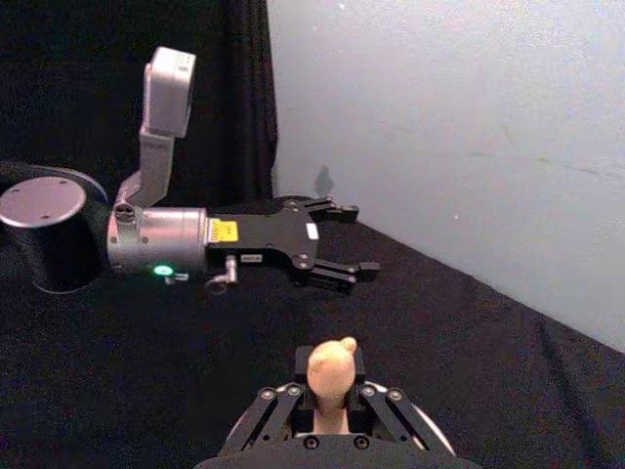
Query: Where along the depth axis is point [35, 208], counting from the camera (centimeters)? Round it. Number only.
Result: 28
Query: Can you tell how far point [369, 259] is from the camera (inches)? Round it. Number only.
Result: 24
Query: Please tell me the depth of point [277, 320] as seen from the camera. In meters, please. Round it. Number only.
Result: 0.45
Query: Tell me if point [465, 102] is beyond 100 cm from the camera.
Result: no
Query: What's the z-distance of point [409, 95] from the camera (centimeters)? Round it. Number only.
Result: 58
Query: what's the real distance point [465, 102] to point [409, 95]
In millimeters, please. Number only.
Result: 99
